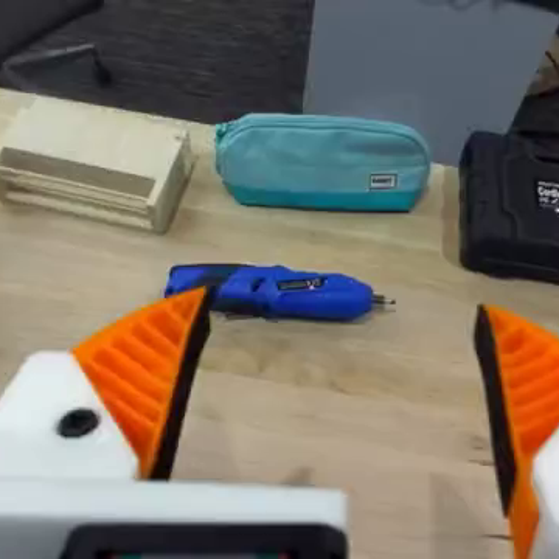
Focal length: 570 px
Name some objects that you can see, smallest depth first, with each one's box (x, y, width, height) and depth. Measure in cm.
blue cordless screwdriver: [165, 264, 229, 57], 54.7 cm
teal pencil case: [216, 113, 214, 98], 61.2 cm

